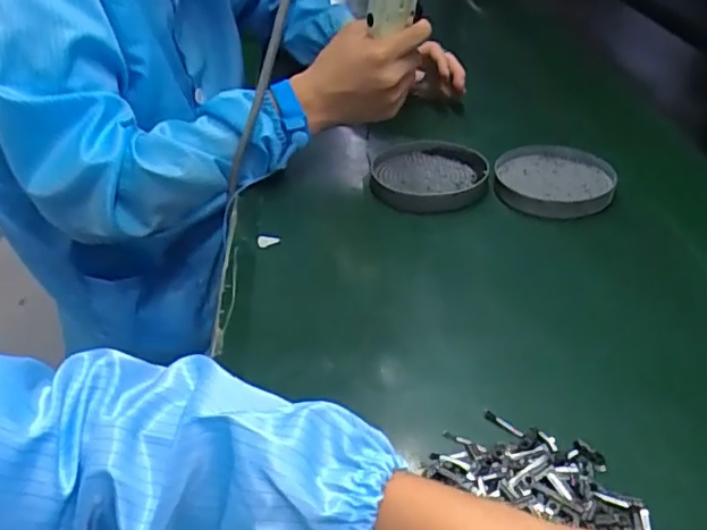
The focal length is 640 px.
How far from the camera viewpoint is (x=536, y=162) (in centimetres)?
65.5

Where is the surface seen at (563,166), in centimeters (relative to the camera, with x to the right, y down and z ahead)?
(21.6, -10.2, 64.2)

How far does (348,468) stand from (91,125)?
1.486 ft

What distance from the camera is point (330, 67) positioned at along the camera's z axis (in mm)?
651

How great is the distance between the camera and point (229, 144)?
62.9 centimetres

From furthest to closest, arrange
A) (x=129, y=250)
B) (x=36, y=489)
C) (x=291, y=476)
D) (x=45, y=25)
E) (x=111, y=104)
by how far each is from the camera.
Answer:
(x=129, y=250) → (x=111, y=104) → (x=45, y=25) → (x=36, y=489) → (x=291, y=476)

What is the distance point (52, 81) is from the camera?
22.99 inches

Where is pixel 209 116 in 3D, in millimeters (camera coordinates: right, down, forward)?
(-140, -146, 638)

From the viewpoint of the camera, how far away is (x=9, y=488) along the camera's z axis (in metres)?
0.271

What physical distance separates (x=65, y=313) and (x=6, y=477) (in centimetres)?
57.4

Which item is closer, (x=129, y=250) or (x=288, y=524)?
(x=288, y=524)

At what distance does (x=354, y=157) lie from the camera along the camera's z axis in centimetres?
71.5

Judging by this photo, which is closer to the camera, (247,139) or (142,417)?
(142,417)

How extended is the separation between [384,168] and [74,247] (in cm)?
35.4

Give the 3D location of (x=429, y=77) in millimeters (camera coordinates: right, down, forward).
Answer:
(100, -244, 824)

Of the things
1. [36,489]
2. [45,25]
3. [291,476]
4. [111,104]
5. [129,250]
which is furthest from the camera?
[129,250]

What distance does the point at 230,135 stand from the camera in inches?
24.85

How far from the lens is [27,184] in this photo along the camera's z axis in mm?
602

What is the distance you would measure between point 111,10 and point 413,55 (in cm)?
29.7

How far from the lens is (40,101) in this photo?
56.9 centimetres

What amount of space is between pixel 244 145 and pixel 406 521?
1.497 ft

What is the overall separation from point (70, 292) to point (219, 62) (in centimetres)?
45.2

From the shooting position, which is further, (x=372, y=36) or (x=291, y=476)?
(x=372, y=36)
